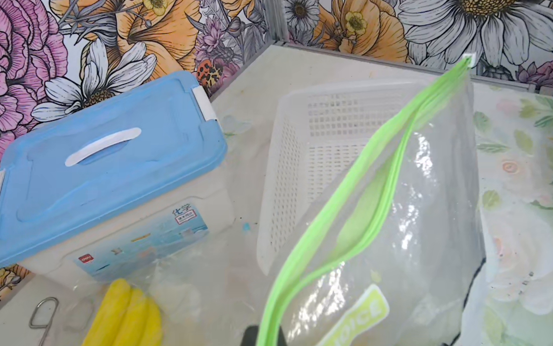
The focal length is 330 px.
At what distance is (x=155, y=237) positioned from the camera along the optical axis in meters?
0.49

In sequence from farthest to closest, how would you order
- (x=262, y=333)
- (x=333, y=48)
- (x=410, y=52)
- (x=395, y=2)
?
(x=333, y=48) → (x=410, y=52) → (x=395, y=2) → (x=262, y=333)

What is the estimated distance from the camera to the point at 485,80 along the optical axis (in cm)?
75.7

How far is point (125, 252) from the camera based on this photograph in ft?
1.60

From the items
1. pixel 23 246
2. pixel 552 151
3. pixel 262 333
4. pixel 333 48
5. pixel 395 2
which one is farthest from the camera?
pixel 333 48

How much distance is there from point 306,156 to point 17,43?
1.668 feet

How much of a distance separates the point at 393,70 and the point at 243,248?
0.53 m

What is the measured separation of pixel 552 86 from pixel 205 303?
0.80 meters

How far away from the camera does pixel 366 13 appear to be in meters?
0.82

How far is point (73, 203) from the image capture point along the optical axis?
415mm

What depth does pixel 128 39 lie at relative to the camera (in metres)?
0.64

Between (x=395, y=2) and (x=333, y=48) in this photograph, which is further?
(x=333, y=48)

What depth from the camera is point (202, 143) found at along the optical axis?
1.456 ft

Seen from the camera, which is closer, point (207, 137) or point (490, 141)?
point (207, 137)

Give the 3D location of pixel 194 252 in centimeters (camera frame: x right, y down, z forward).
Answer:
(-13.7, 12.2, 54.8)

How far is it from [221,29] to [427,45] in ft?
1.67

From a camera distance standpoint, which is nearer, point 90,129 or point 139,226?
point 139,226

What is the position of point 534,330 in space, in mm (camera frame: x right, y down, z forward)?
(305, 174, 410)

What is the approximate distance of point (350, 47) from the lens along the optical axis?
910 mm

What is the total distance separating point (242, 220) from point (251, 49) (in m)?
0.55

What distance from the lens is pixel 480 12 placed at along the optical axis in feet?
2.26

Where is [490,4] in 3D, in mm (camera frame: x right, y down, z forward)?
(433, -321, 669)

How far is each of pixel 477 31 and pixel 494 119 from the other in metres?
0.21
